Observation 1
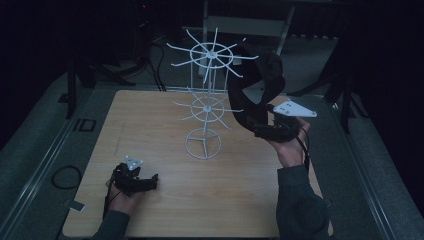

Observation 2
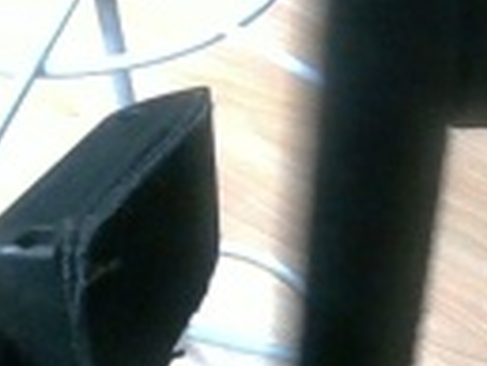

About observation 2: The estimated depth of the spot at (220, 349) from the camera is fifteen inches.
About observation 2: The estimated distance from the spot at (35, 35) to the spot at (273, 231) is nine inches.
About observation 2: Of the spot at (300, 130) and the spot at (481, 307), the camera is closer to the spot at (481, 307).
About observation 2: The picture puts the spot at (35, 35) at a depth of twenty-two inches.
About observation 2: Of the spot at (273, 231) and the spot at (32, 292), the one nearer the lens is the spot at (32, 292).
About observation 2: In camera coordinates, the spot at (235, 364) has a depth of fourteen inches.
